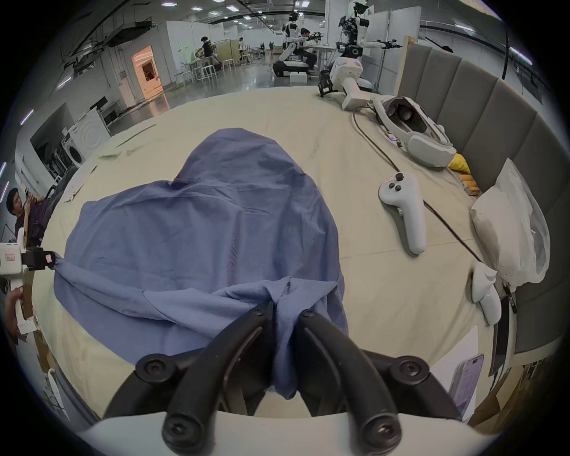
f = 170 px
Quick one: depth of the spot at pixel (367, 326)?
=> 5.8 in
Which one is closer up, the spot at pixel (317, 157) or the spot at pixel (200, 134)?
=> the spot at pixel (317, 157)
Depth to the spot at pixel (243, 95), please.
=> 20.5 in
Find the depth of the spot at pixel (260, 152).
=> 9.8 in
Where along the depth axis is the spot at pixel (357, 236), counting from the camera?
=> 8.0 in
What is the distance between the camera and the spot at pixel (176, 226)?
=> 8.0 in
